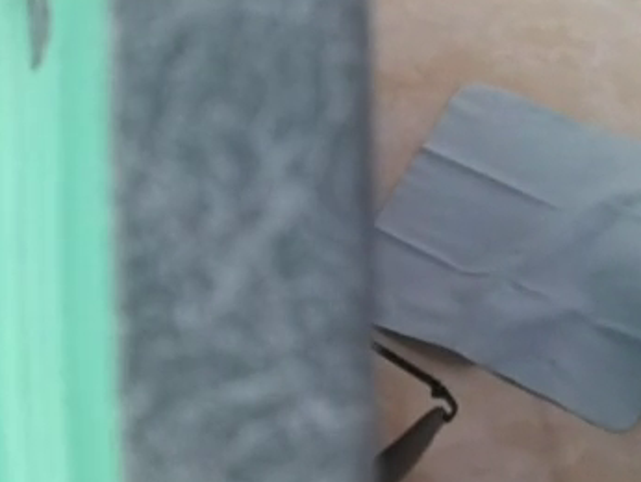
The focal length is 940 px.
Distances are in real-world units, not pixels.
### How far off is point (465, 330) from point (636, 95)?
I get 15.7 cm.

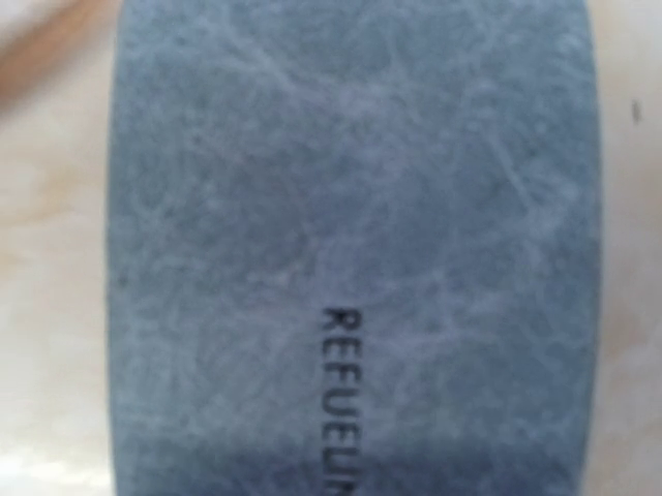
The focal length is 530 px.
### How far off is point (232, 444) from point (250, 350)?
I get 2.4 cm.

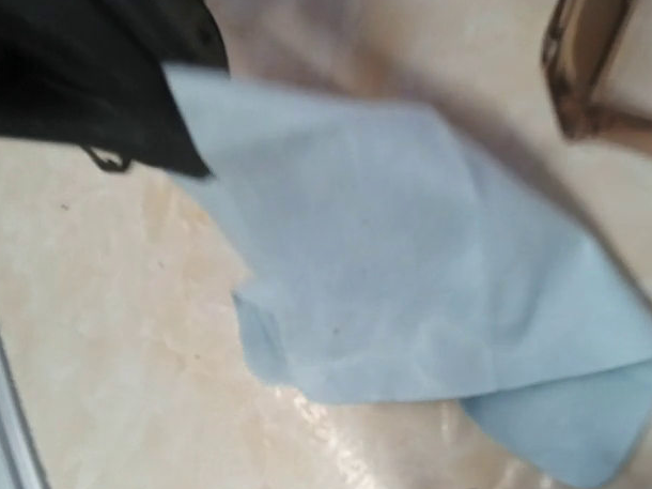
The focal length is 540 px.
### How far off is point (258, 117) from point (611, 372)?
I get 10.0 cm.

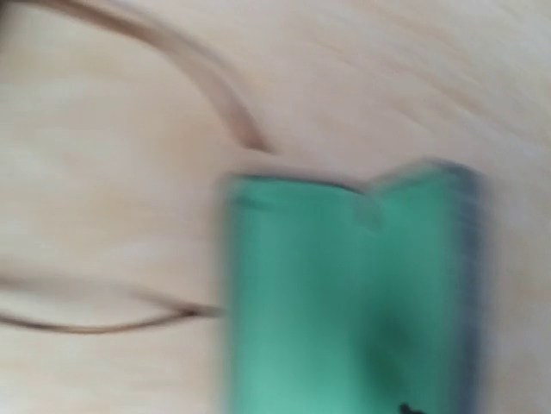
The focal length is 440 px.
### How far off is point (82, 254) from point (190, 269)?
I get 5.0 cm.

